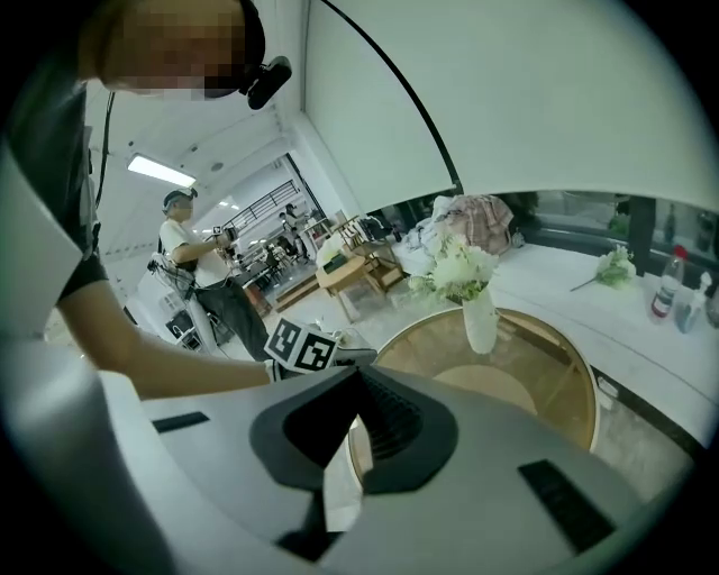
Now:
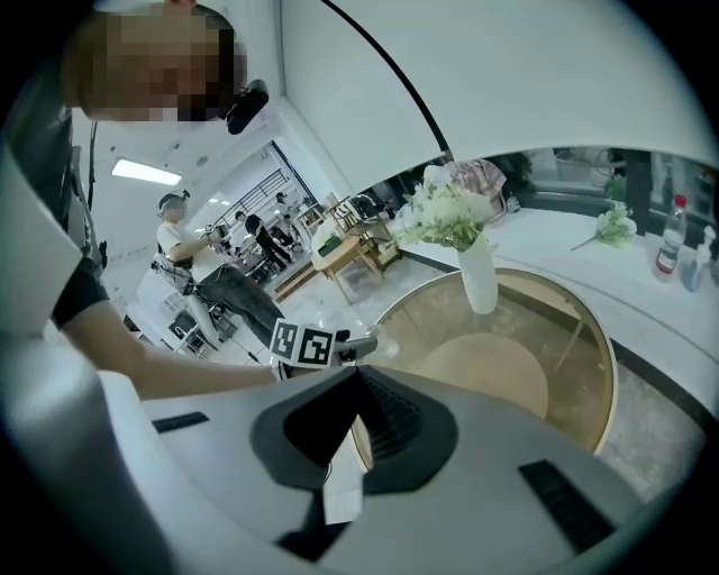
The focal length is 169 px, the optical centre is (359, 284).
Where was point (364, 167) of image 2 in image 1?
[375, 189]
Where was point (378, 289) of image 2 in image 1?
[379, 309]
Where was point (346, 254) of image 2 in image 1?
[351, 274]
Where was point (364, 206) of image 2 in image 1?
[372, 228]
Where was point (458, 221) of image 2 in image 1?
[466, 284]
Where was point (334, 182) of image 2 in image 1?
[343, 199]
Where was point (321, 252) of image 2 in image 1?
[326, 268]
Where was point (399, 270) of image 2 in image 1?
[401, 292]
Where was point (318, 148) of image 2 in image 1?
[331, 165]
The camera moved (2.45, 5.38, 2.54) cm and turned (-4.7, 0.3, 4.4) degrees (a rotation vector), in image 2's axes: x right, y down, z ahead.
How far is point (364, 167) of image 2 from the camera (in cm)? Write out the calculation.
Match in image 1: (375, 189)
Lens distortion: too large to triangulate
Estimated depth ≈ 158.3 cm
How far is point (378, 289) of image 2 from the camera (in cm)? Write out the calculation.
Match in image 1: (379, 309)
Lens distortion: small
Without the rotation = (379, 309) rotated by (4.7, -0.3, -4.4) degrees = (379, 293)
Disparity in y = 293 − 289 = 4 px, too small to triangulate
Estimated depth ≈ 163.7 cm
